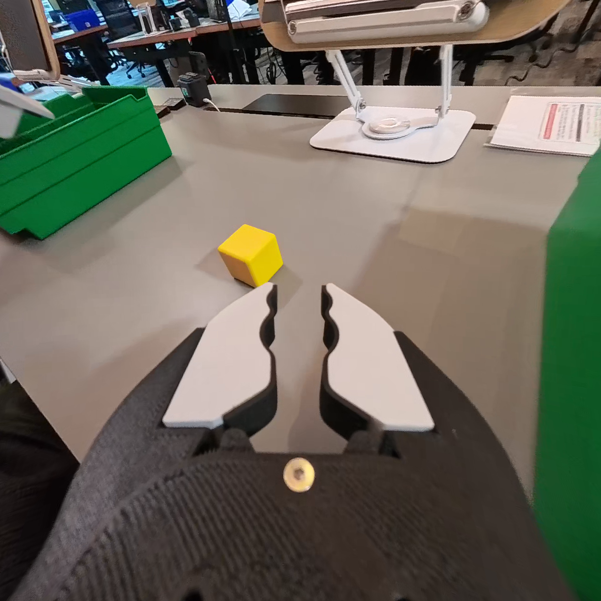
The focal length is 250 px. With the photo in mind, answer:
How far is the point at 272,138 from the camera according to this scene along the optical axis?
467 mm

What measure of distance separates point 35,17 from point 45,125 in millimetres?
619

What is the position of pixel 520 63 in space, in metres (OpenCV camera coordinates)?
(2.025, -2.183, 2.319)

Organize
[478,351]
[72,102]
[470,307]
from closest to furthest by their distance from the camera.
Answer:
1. [478,351]
2. [470,307]
3. [72,102]

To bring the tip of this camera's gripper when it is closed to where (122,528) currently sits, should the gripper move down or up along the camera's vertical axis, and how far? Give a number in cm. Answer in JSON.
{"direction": "down", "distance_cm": 4.6}

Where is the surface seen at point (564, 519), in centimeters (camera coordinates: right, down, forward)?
(11.5, 9.5, 11.0)

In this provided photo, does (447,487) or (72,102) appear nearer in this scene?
(447,487)

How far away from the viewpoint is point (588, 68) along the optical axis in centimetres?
206.3

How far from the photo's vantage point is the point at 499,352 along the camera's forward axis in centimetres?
18.5

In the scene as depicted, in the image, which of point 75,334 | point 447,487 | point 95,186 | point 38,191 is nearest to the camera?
point 447,487

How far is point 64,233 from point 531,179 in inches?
24.71

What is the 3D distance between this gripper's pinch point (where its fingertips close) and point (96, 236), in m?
0.369

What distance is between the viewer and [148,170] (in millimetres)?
464

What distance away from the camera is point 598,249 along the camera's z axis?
142mm

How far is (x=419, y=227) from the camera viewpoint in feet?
0.896

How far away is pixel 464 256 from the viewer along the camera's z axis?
24.2 cm

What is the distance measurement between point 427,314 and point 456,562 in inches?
7.55

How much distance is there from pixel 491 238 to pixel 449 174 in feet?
0.400

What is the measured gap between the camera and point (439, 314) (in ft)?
0.689

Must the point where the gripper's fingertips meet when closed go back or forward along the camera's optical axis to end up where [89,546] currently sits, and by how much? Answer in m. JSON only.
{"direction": "back", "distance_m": 0.104}

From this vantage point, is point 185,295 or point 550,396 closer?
point 550,396

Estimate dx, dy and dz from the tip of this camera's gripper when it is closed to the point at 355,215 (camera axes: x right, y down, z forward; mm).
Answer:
(66, -94, 155)

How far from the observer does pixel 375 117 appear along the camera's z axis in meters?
0.433

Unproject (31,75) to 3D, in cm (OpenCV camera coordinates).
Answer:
(-87.0, -72.7, 81.4)

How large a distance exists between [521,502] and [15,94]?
56.7 cm

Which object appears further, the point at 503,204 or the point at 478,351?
the point at 503,204

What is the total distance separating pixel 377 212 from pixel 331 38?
0.207m
